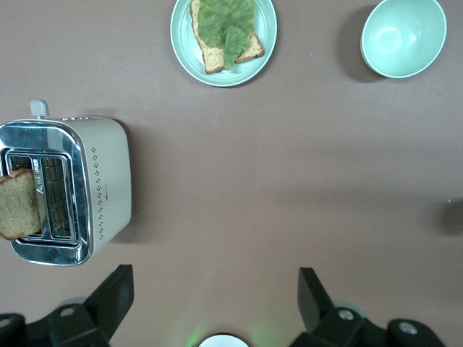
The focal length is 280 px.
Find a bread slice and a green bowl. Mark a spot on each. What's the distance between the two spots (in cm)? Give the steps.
Bread slice: pixel (19, 220), depth ≈ 45.0 cm
Green bowl: pixel (404, 32), depth ≈ 50.5 cm
Offset in the image plane ≈ 73.5 cm
Depth offset = 50.5 - 45.0 = 5.5 cm
Straight-line distance = sqrt(offset in the image plane^2 + depth offset^2) = sqrt(73.5^2 + 5.5^2) = 73.7 cm
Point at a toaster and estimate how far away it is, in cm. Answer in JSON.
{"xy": [76, 155], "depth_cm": 43.6}
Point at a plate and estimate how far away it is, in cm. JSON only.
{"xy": [187, 50], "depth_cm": 54.2}
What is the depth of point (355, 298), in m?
0.65
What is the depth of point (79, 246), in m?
0.48
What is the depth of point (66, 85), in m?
0.59
